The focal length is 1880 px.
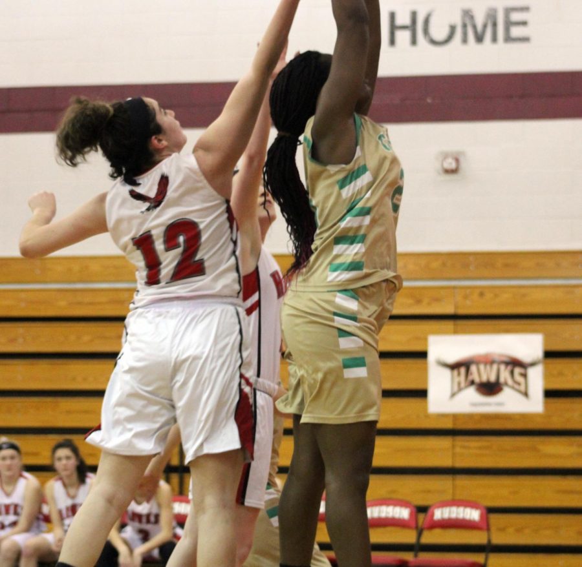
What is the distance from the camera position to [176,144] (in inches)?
252

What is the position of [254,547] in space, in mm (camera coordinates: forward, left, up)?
(7367, 143, -1040)

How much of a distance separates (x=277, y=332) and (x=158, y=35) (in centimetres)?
958

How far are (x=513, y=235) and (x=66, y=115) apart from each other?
9.82 meters

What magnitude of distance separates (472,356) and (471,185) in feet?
4.72

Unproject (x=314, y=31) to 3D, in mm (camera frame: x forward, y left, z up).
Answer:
(15922, -200, 2138)

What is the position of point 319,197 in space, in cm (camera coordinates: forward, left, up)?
(591, -9, 27)

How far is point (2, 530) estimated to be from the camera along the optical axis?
48.2ft

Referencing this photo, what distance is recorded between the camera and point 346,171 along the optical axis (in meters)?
5.82

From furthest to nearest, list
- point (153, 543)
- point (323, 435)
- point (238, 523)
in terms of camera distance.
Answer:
point (153, 543) > point (238, 523) > point (323, 435)

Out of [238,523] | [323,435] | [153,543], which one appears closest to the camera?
[323,435]

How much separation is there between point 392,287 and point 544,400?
32.2 feet

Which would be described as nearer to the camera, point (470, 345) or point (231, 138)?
point (231, 138)

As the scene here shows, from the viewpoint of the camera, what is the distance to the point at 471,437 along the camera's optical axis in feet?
51.3

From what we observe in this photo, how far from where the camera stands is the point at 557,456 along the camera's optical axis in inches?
609

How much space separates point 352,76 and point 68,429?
1129 centimetres

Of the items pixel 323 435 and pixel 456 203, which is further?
pixel 456 203

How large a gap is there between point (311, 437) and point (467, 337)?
10057mm

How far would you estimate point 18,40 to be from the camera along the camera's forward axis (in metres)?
16.9

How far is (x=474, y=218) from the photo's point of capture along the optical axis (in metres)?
15.8

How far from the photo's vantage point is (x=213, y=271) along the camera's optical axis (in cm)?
620

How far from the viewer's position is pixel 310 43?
52.2 ft

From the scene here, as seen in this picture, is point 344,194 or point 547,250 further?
point 547,250
